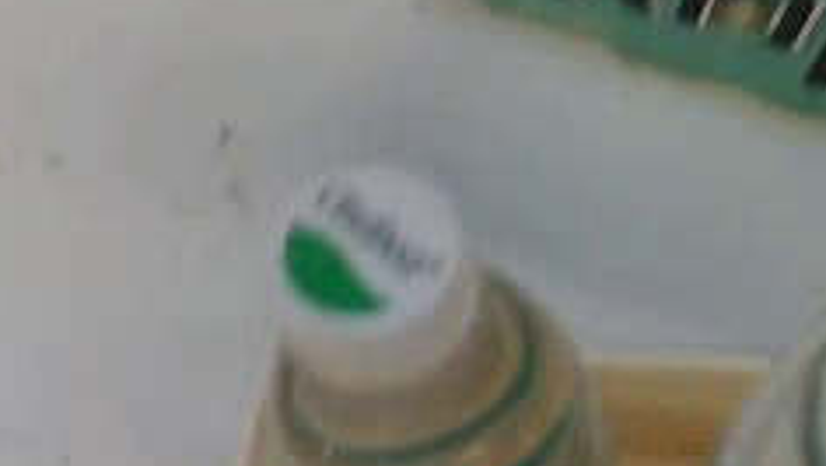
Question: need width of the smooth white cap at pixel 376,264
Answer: 3.0cm

